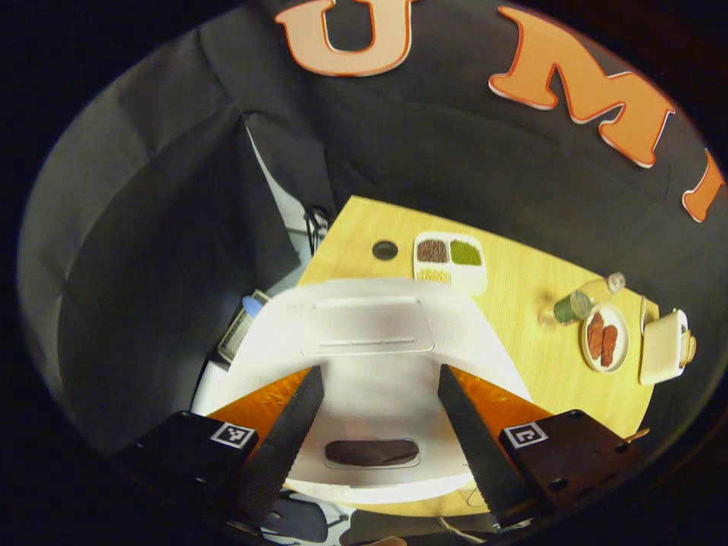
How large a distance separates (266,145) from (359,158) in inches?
13.99

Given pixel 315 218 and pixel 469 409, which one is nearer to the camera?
pixel 469 409

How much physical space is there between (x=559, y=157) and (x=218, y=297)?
1.112 meters

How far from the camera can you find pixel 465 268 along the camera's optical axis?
49.8 cm

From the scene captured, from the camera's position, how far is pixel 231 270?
0.849 m

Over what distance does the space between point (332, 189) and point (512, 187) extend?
62.9cm

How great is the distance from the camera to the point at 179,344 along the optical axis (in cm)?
62.1

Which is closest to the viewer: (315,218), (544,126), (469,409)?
(469,409)

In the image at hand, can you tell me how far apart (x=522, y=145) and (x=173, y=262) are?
87.7 cm

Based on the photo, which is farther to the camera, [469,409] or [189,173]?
[189,173]

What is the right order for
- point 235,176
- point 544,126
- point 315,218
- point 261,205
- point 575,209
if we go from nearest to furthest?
point 544,126 → point 575,209 → point 235,176 → point 261,205 → point 315,218

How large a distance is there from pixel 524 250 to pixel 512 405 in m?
0.583

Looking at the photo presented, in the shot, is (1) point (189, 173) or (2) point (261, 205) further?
(2) point (261, 205)

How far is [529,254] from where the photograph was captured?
52.3 centimetres

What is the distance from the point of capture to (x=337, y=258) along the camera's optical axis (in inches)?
20.91

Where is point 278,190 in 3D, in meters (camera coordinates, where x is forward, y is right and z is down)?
(0.915, -0.359, -0.388)

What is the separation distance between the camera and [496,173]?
40.6 cm

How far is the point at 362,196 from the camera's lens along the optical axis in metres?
0.720

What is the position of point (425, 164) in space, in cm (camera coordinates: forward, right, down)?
(49.7, 13.8, -28.5)

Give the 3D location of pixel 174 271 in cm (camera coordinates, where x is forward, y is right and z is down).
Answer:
(53.6, -54.1, -0.8)

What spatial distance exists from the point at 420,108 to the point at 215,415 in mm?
560

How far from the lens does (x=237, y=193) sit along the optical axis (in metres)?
0.712

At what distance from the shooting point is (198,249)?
0.622m
